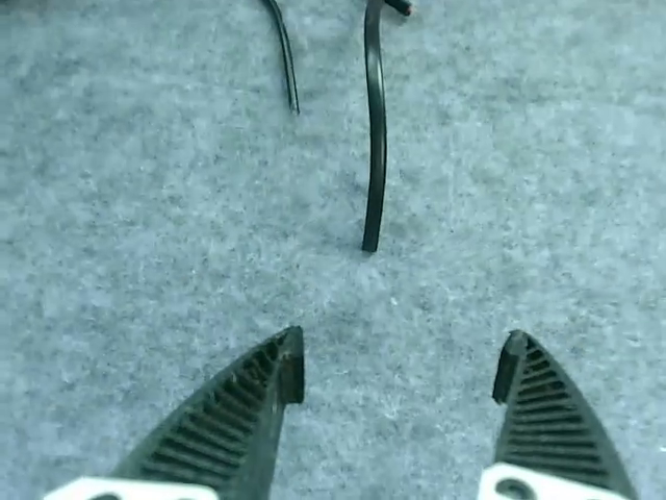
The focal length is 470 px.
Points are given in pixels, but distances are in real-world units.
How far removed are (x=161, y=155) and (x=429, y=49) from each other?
0.108 meters

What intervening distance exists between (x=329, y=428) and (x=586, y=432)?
0.258 feet

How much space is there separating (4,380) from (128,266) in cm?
5.1

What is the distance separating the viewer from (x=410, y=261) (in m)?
0.158

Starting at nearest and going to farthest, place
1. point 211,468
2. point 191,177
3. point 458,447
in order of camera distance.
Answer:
1. point 211,468
2. point 458,447
3. point 191,177

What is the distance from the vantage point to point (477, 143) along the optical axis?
170 millimetres

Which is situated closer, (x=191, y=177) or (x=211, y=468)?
(x=211, y=468)

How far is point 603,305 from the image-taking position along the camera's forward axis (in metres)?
0.156

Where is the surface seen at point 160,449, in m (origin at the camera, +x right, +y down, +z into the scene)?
(-0.032, 0.035, 0.083)

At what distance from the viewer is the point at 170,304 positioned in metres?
0.154

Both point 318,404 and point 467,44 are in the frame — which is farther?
point 467,44

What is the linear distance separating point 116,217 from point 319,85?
0.284 feet

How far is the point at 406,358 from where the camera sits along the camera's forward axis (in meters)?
0.150

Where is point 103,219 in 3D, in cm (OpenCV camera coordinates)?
(-8.2, -1.1, 16.2)

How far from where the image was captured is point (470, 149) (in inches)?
6.68

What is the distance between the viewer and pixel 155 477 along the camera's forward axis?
78 mm

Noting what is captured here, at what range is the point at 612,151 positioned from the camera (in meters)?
0.170

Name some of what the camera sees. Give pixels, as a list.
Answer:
- thin cord (286, 56)
- thick cord (378, 134)
